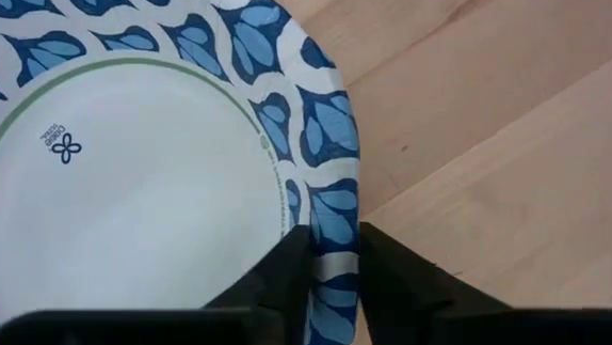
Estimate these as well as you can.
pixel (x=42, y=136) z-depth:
12.9 centimeters.
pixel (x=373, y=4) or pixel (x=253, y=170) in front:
Pixel (x=253, y=170).
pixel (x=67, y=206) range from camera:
12.9 centimeters.
